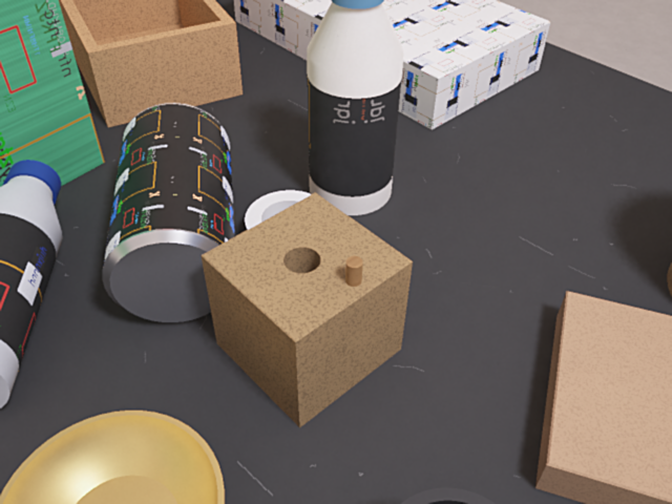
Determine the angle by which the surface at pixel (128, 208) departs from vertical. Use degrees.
Roughly 58°
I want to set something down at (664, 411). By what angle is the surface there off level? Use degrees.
Roughly 0°
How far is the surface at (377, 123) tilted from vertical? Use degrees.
Roughly 0°
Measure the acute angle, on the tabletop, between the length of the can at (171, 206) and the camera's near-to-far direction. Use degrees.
Roughly 9°
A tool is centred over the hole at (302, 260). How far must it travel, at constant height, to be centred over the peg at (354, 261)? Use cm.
Roughly 2.6 centimetres
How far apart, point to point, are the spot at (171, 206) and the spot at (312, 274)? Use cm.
Roughly 8.3 centimetres
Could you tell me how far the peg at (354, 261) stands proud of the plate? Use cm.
Roughly 1.2 centimetres
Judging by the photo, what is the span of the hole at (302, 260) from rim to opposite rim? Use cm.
Roughly 1.7 centimetres
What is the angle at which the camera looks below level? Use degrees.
Roughly 44°
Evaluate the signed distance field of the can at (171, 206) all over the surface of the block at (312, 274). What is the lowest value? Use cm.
Roughly 0.6 centimetres
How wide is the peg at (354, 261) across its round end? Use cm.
Roughly 0.7 centimetres
